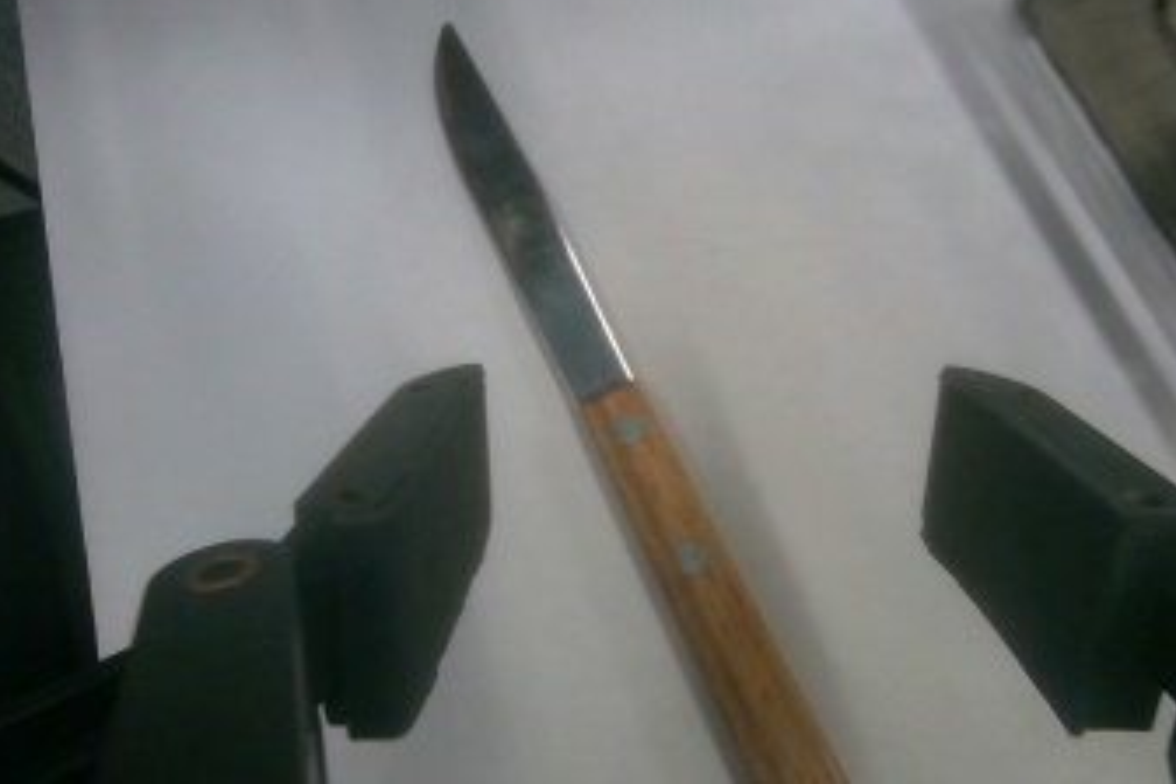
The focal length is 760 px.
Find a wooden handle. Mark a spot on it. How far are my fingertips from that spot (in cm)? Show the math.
Where the fingertips would meet: pixel (699, 408), depth ≈ 11.2 cm
Wooden handle: pixel (782, 743), depth ≈ 13.2 cm
Ahead = object depth − fingertip depth = 13.2 − 11.2 = 2.0 cm
Right of the fingertips ≈ 1.6 cm
Down from the fingertips ≈ 5.9 cm
Straight-line distance = √(ahead² + right² + down²) = √(2.0² + 1.6² + 5.9²) = 6.4 cm
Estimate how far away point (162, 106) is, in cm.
18.4
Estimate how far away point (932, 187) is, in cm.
17.8
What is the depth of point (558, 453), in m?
0.159
